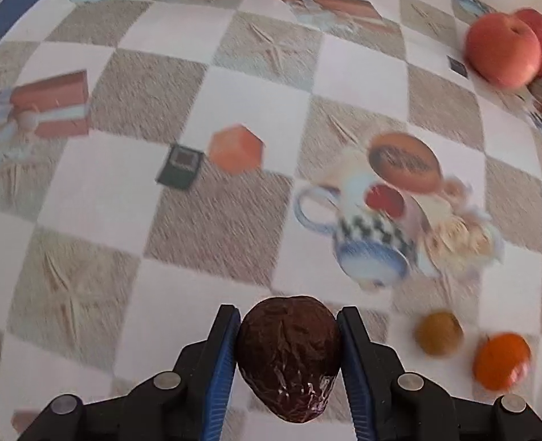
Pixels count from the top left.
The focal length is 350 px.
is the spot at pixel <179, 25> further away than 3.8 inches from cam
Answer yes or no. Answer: Yes.
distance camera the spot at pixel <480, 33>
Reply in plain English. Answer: In camera coordinates, the spot at pixel <480, 33> has a depth of 9.1 inches.
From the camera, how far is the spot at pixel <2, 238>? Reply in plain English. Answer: The spot at pixel <2, 238> lies at roughly 6.1 inches from the camera.
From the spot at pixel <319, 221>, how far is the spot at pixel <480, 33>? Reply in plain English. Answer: The distance of the spot at pixel <319, 221> from the spot at pixel <480, 33> is about 8.9 inches.
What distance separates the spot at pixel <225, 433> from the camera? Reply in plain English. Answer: The camera sees the spot at pixel <225, 433> at a depth of 5.7 inches.
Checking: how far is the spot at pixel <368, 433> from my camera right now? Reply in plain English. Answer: The depth at the spot at pixel <368, 433> is 2.5 inches.
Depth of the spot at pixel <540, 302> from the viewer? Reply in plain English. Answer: The spot at pixel <540, 302> sits 7.8 inches from the camera.
